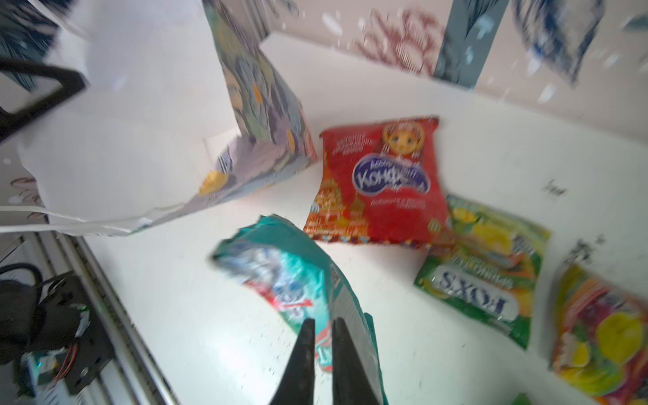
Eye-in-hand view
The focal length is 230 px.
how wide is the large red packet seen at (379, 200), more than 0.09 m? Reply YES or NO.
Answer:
YES.
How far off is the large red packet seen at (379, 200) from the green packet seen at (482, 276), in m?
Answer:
0.160 m.
